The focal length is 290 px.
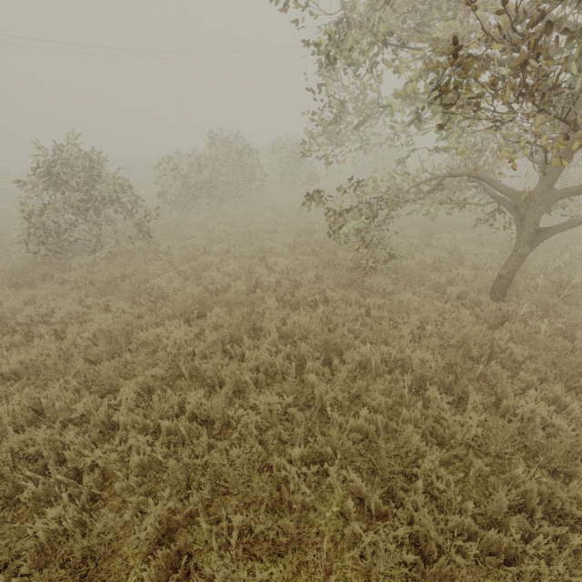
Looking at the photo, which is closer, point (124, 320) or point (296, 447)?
point (296, 447)

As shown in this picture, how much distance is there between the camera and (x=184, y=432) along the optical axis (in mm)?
3963

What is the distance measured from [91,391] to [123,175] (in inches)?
1157

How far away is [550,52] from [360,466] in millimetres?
6625

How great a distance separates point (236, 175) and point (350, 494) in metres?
16.2

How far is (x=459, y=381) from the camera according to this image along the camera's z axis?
4.30m

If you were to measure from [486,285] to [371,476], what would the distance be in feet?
17.4

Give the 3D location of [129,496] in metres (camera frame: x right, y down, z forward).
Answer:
(-1.96, 2.50, 3.53)

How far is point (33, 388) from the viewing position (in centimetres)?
485

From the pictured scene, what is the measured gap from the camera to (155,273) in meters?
8.39

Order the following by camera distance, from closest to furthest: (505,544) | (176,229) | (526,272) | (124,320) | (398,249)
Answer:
(505,544)
(124,320)
(526,272)
(398,249)
(176,229)

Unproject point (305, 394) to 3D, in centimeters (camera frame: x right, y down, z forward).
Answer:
(23, 167, 470)

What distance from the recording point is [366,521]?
3137mm

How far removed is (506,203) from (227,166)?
12.9 metres

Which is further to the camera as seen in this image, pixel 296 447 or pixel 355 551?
pixel 296 447

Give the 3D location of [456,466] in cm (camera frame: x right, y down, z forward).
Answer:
(207, 221, 365)

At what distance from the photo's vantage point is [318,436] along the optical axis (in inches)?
146

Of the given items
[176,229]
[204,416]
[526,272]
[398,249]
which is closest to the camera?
[204,416]

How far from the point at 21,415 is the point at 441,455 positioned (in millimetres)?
5915

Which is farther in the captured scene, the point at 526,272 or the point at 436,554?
the point at 526,272

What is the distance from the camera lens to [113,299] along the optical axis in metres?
6.75

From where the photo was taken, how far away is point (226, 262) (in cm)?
888

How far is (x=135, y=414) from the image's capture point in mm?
4258
